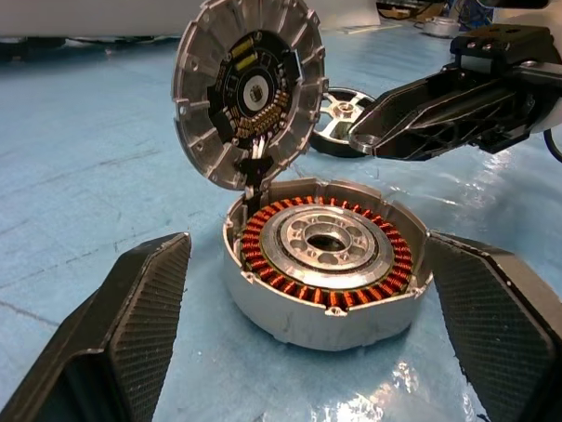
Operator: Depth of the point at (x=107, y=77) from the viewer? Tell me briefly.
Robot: The camera is 0.415 m from the point at (x=107, y=77).
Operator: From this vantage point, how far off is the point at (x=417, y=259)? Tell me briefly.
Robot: About 0.167 m.
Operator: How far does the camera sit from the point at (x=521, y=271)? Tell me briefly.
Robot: That's 0.074 m.
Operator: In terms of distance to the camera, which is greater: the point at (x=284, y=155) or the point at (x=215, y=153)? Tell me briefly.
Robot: The point at (x=284, y=155) is more distant.
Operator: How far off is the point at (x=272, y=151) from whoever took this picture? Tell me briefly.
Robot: It's about 0.187 m away.
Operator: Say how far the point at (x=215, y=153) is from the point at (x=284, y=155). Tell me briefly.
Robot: 0.046 m
